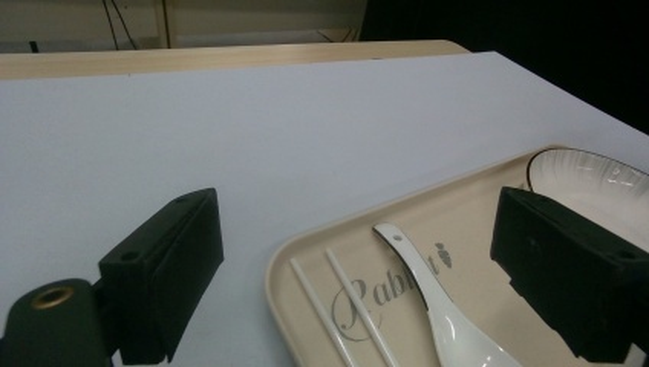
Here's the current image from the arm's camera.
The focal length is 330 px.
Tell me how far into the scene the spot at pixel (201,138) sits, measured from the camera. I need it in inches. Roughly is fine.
11 inches
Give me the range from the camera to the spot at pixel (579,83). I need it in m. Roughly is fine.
0.95 metres
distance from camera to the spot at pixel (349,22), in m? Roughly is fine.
1.79 metres
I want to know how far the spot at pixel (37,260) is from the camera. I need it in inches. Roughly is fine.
7 inches
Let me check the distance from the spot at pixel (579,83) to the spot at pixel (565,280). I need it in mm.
1149 millimetres
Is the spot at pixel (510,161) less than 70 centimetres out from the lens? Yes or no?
Yes
